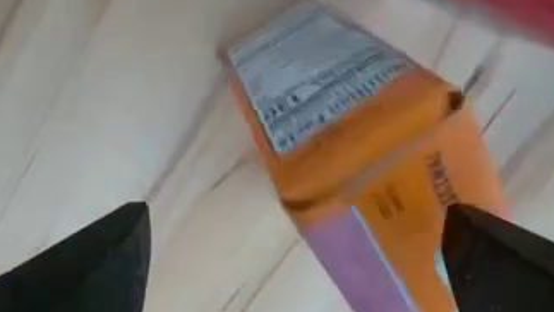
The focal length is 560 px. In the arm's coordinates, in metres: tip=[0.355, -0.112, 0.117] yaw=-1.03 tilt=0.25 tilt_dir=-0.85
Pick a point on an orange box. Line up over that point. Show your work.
Orange box: at (379, 191)
Going straight down, the gripper lands at: (302, 227)
Error right in the image ≈ 0.013 m
Error up in the image ≈ 0.008 m
Image right, in the arm's axes = (cos(yaw), sin(yaw)) = (cos(-1.03), sin(-1.03)) = (0.515, -0.857)
Image up, in the arm's axes = (-sin(yaw), cos(yaw)) = (0.857, 0.515)
Move = error right × image right + error up × image up = 0.013 × (0.515, -0.857) + 0.008 × (0.857, 0.515) = (0.014, -0.007) m
New position = tip + move = (0.355, -0.112) + (0.014, -0.007) = (0.369, -0.119) m
Distance to move = √(0.014² + (-0.007)²) = 0.016 m
Lined up to begin with (within 0.02 m)? 0.016 < 0.02, so yes
